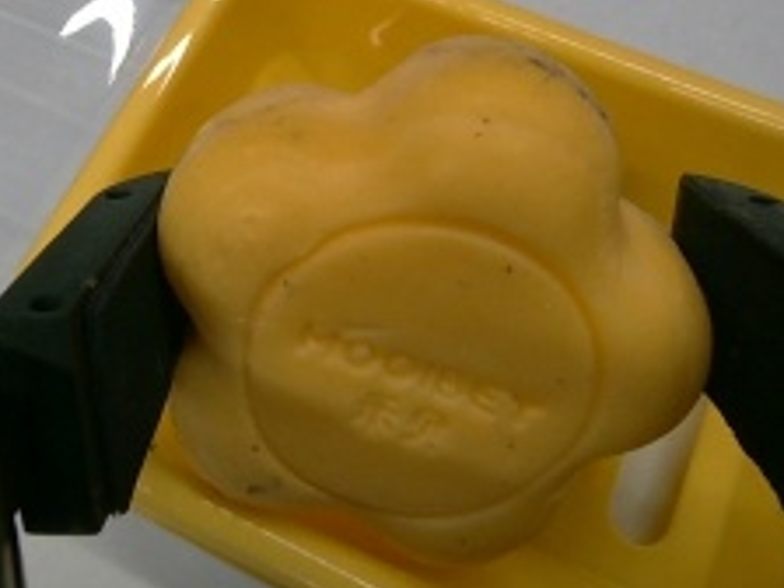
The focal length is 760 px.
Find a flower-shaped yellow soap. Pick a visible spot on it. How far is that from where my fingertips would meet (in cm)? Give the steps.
Where the fingertips would meet: at (422, 240), depth ≈ 11.2 cm
Flower-shaped yellow soap: at (442, 302), depth ≈ 7.1 cm
Forward = object depth - fingertip depth = 7.1 - 11.2 = -4.1 cm
Right of the fingertips ≈ -0.1 cm
Down from the fingertips ≈ 0.4 cm
Straight-line distance = √(forward² + right² + down²) = √((-4.1)² + (-0.1)² + 0.4²) = 4.1 cm
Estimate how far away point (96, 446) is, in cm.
6.9
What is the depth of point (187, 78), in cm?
12.4
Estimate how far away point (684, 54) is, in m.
0.161
